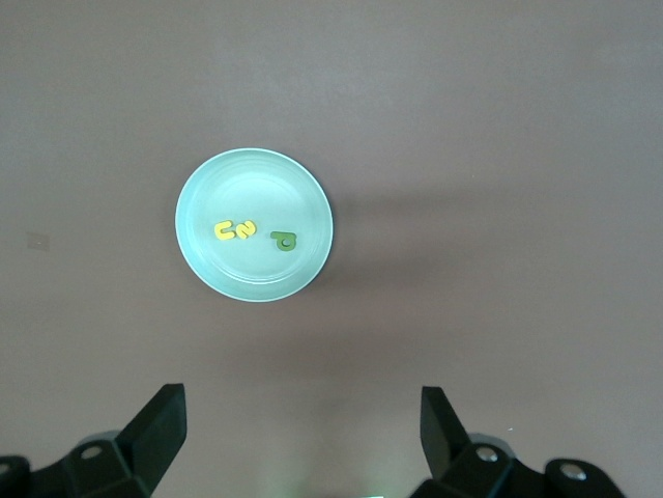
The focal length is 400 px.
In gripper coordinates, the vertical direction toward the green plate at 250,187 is up.
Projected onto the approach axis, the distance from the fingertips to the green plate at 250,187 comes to 0.37 m.
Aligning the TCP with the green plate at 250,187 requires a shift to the left.
